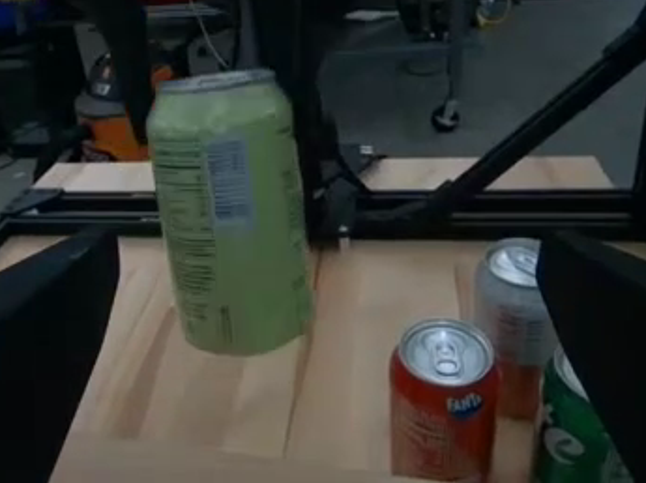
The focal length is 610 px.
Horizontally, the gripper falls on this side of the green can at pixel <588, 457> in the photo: left
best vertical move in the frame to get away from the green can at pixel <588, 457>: up
